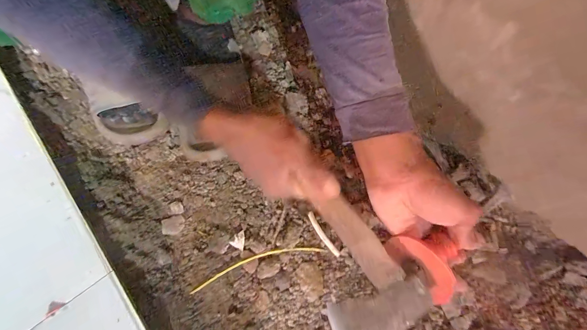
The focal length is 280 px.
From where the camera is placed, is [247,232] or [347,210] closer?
[347,210]

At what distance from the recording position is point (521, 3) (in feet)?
0.819

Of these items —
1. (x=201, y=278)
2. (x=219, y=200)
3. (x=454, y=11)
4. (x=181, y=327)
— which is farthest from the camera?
(x=219, y=200)

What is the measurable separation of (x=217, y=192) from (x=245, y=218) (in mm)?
64

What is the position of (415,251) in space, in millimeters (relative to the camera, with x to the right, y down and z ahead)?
(125, 89, 283)

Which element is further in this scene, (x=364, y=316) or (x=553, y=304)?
(x=553, y=304)

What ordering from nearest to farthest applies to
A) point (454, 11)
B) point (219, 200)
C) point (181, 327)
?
1. point (454, 11)
2. point (181, 327)
3. point (219, 200)

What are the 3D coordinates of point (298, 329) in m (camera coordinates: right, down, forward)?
(0.006, 0.219, 0.365)

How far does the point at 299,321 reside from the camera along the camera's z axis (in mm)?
369

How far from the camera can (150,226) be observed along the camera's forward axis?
39.7 cm

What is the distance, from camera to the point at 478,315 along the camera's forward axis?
0.374 meters

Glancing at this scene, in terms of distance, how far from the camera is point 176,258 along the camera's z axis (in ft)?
1.299

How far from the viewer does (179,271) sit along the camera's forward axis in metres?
0.390

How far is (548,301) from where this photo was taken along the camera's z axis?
1.269 feet

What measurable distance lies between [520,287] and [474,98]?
27.5cm

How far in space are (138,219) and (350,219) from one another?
0.304m

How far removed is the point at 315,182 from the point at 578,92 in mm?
261

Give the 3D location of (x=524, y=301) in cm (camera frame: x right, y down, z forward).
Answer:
(32.1, 19.0, 38.2)

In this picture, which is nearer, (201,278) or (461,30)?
(461,30)

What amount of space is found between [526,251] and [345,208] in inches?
13.20

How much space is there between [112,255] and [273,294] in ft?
0.719

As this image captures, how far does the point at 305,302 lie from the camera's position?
1.235 ft

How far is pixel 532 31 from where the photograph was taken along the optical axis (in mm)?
257
